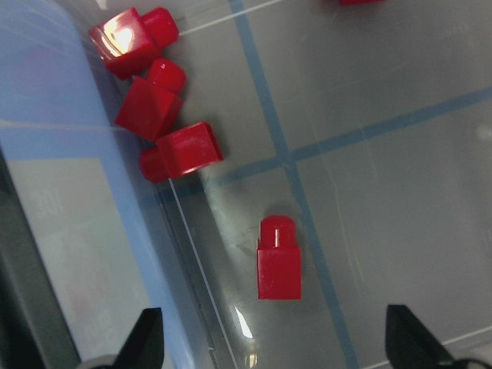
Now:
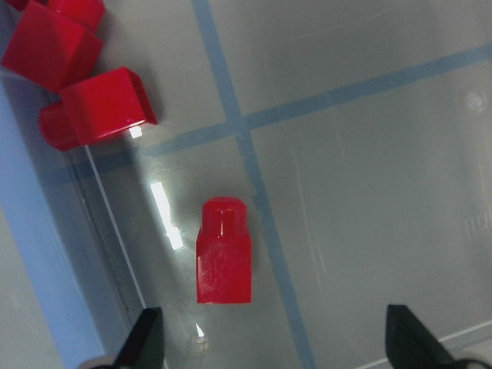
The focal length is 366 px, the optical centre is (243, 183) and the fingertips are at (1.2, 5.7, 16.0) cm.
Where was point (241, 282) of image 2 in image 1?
[293, 283]
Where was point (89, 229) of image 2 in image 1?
[171, 242]
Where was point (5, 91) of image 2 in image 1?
[115, 140]
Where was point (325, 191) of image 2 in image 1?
[360, 210]
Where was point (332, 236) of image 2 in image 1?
[367, 247]
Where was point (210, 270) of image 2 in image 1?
[268, 274]
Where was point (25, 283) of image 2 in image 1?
[139, 280]
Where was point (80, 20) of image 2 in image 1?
[170, 88]
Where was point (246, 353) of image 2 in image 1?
[297, 344]
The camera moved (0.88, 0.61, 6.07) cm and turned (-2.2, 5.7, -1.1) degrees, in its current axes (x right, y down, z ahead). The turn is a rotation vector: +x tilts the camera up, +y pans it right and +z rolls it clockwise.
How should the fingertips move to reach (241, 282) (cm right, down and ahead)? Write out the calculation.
Same point in image 1: (293, 283)
Lens distortion: small
With the camera's turn undone = (293, 283) rotated by (2.2, -5.7, 1.1) degrees = (254, 268)
Parallax in y = 268 − 282 = -14 px
Pixels from centre = 268 − 183 = 85 px
Depth = (focal length × move down − pixels from centre × move ahead) / parallax = (366 × 0.61 − 85 × 6.07) / (-14) = (223.26 − 515.95) / (-14) = -292.69 / (-14) = 20.9 cm
Right of the camera = (x − centre x) × depth / focal length = (241 − 243) × 20.9 / 366 = -0.1 cm
Down from the camera = (y − centre y) × depth / focal length = (282 − 183) × 20.9 / 366 = 5.7 cm
From the fingertips = (right, down, depth) − fingertips = (-0.1, 5.7, 20.9) − (1.2, 5.7, 16.0) = (-1.3, 0.0, 4.9) cm
Would closing now pinch that exact spot? no
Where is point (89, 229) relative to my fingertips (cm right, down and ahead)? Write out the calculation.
Same point in image 1: (171, 242)
Lens distortion: small
With the camera's turn undone = (171, 242) rotated by (2.2, -5.7, 1.1) degrees = (132, 227)
Parallax in x = 132 − 89 = 43 px
Pixels from centre = 132 − 243 = -111 px
Depth = (focal length × move right − pixels from centre × move ahead) / parallax = (366 × 0.88 − (-111) × 6.07) / 43 = (322.08 − (-673.77)) / 43 = 995.85 / 43 = 23.2 cm
Right of the camera = (x − centre x) × depth / focal length = (89 − 243) × 23.2 / 366 = -9.8 cm
Down from the camera = (y − centre y) × depth / focal length = (229 − 183) × 23.2 / 366 = 2.9 cm
From the fingertips = (right, down, depth) − fingertips = (-9.8, 2.9, 23.2) − (1.2, 5.7, 16.0) = (-11.0, -2.8, 7.2) cm
Would closing now pinch that exact spot? no
